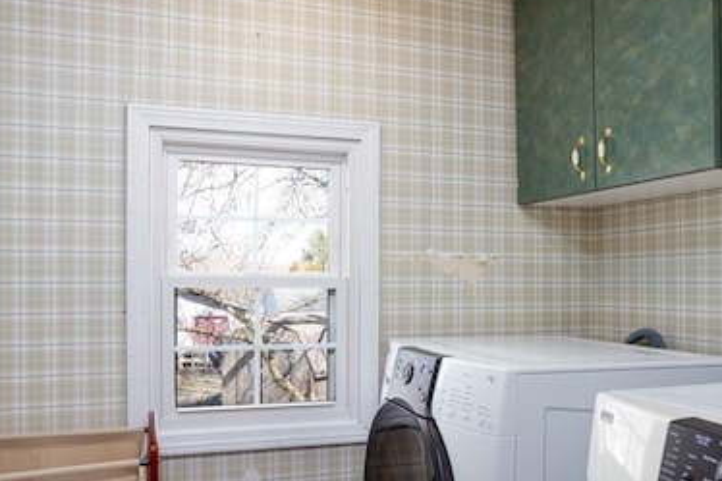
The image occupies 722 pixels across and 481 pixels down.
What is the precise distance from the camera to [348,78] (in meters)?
2.20

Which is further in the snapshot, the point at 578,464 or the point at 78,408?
the point at 78,408

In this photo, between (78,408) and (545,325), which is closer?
(78,408)

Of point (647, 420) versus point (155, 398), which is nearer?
point (647, 420)

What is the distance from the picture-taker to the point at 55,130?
1.90 meters

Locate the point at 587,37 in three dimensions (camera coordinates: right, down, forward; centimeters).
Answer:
(72, -64, 202)

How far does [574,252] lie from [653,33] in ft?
3.05

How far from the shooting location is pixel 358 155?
86.2 inches

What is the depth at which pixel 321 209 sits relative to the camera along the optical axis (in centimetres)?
224

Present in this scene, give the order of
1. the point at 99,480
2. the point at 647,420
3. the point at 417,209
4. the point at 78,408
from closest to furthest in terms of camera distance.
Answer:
the point at 647,420 → the point at 99,480 → the point at 78,408 → the point at 417,209

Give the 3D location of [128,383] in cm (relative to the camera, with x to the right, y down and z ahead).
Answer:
(-74, 45, 189)

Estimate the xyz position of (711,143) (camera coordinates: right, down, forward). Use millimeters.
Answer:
(860, -233, 1541)

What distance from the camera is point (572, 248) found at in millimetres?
2449

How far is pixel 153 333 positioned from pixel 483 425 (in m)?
1.11

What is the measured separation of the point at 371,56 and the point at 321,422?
1.31 m

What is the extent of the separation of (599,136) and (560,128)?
0.21 m

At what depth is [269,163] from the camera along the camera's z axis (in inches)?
85.5

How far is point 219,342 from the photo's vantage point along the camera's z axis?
6.83ft

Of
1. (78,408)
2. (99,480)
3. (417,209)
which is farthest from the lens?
(417,209)

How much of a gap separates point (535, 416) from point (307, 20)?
4.98 ft

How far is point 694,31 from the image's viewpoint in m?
1.61

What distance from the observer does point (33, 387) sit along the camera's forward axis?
1.82 m

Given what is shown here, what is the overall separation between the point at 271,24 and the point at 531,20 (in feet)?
3.13
